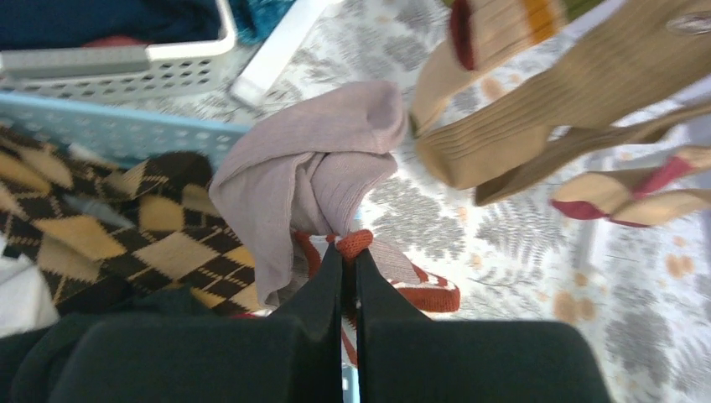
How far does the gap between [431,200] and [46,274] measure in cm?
35.1

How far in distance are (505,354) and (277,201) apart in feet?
0.396

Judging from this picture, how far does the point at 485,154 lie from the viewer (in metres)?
0.333

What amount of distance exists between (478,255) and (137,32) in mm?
405

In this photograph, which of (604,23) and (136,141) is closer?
(604,23)

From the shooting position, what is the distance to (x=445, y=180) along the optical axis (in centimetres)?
39.6

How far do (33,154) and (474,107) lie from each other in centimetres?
46.7

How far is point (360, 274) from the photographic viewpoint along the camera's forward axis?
109 mm

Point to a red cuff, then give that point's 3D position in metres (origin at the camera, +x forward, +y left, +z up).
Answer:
(355,243), at (0.131, 0.000, -0.014)

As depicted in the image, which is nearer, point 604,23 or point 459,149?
point 604,23

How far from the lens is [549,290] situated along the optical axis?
0.465m

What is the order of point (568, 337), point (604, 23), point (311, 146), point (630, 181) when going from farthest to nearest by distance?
point (630, 181), point (604, 23), point (311, 146), point (568, 337)

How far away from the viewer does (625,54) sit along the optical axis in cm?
21.4

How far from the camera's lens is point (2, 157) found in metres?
0.225

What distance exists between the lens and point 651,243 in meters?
0.581

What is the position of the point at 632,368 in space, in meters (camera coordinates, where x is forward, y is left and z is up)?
(0.491, -0.379, -0.225)

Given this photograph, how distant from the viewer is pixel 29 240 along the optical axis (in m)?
0.235

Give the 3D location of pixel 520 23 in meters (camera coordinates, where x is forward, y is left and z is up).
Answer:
(0.239, -0.109, 0.122)
